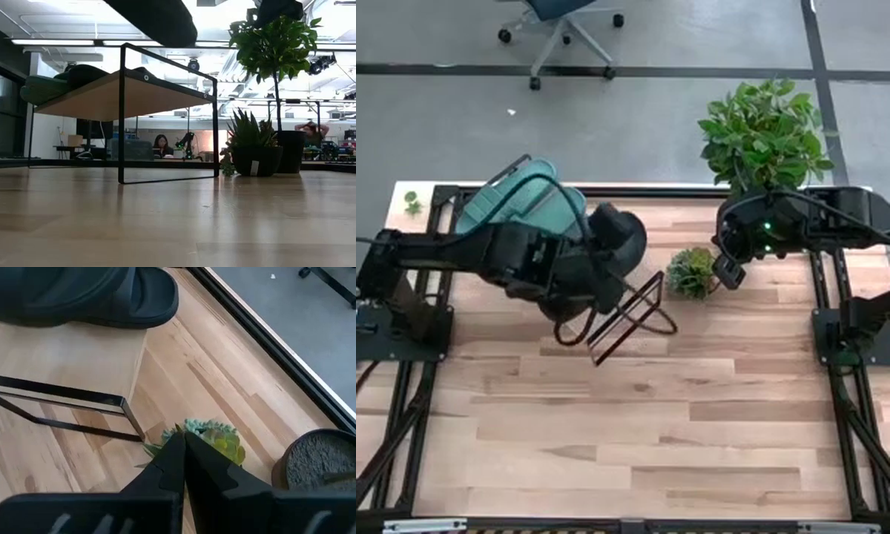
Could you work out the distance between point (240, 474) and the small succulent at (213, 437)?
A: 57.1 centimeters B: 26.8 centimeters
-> B
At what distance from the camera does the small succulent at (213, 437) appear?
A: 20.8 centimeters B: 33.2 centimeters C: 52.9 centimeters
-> B
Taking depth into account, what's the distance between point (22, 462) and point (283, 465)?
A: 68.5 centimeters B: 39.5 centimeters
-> B
